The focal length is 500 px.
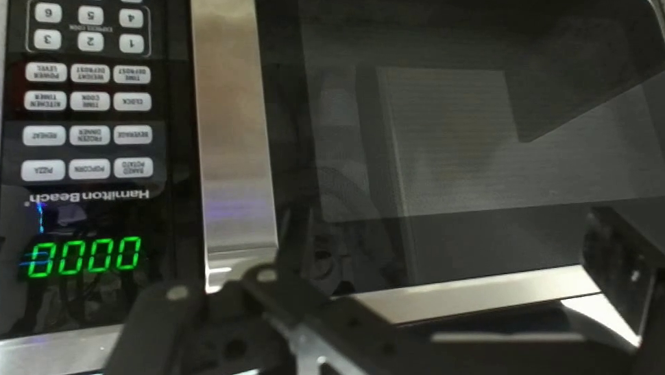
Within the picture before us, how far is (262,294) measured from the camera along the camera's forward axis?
109mm

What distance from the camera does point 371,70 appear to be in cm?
30.2

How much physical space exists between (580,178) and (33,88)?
12.53 inches

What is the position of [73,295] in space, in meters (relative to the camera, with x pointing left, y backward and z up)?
(0.113, -0.227, -0.047)

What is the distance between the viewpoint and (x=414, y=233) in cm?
27.6

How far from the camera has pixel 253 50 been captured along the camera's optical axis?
0.24 metres

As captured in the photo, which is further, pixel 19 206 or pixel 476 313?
pixel 476 313

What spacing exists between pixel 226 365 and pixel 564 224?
25.5cm

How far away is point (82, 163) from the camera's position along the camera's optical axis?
243 mm

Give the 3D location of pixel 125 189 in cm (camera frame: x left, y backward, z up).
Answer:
(9.9, -24.5, -0.1)

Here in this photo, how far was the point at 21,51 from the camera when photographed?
24.9 cm

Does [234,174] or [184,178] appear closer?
[234,174]

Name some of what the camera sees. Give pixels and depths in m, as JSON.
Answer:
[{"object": "vertical silver handle", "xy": [234, 92], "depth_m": 0.232}, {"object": "button panel", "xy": [87, 85], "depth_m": 0.254}]

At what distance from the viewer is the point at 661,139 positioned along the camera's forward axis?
0.36 m

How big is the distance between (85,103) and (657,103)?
39.0 cm

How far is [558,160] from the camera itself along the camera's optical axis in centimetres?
32.4

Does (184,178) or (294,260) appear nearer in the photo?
(294,260)

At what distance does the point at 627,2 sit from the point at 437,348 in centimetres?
42.3
